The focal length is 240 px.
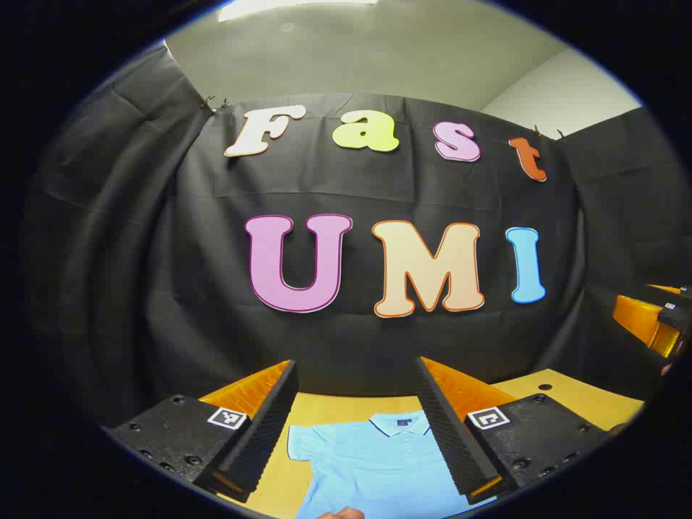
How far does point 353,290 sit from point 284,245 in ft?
0.78

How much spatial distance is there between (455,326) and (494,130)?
0.97 metres

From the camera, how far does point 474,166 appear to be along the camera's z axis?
2.216 feet

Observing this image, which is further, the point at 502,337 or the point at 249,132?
the point at 249,132

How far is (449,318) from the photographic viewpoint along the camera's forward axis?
0.58m

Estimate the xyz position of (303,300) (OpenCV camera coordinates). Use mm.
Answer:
(-115, 126, 605)

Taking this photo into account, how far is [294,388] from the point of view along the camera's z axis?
126mm

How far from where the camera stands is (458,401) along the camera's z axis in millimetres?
81

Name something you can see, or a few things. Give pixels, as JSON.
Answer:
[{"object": "shirt", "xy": [373, 461]}, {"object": "worktop", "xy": [568, 393]}]

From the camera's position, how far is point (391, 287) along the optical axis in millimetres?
595

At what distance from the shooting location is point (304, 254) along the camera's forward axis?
2.053ft

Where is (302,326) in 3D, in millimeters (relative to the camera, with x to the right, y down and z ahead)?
(-122, 207, 601)

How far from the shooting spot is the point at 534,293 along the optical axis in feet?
1.83

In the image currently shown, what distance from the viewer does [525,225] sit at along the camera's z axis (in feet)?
1.93

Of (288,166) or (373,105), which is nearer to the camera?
(288,166)

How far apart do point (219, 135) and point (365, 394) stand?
1.25 meters

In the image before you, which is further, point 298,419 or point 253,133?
point 253,133

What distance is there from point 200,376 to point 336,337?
50.8 centimetres
